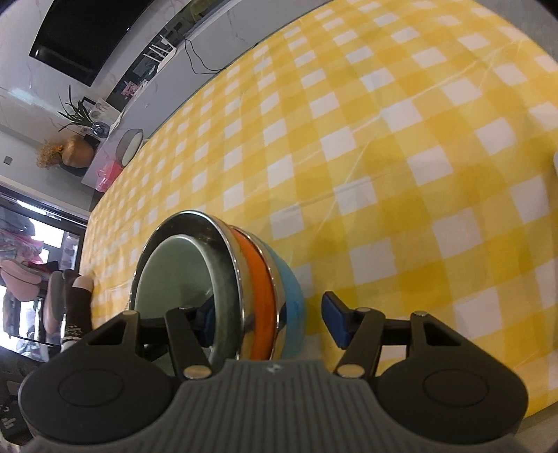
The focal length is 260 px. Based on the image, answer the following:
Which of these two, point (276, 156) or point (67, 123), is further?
point (67, 123)

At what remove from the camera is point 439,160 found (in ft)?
0.485

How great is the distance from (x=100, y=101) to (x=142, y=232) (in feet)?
6.470

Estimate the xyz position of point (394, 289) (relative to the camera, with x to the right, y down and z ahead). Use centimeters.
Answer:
(7.3, 3.3, 14.6)

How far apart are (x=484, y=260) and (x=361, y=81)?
190 millimetres

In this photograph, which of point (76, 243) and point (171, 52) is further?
point (76, 243)

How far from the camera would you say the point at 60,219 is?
2.048 m

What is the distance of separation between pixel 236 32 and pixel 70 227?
2.431 meters

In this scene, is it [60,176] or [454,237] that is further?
[60,176]

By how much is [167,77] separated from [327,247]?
1705mm

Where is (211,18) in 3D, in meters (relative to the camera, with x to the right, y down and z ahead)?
(-0.377, -1.261, 1.099)

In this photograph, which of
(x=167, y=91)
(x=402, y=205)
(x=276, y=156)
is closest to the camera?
(x=402, y=205)

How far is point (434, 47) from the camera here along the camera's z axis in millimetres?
166

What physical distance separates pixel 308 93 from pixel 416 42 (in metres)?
0.133

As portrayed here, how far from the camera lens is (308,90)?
0.806 feet

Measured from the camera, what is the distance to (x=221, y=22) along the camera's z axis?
3.484ft

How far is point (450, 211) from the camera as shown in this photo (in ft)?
0.447

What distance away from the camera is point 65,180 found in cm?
201.5

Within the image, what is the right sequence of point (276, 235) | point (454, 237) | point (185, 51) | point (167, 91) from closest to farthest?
point (454, 237)
point (276, 235)
point (185, 51)
point (167, 91)

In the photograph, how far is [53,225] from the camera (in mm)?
1947

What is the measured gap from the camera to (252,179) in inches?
9.97

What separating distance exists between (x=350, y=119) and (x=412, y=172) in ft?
0.256

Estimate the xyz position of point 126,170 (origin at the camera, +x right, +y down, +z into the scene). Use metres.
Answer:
(-0.375, -0.163, 0.566)
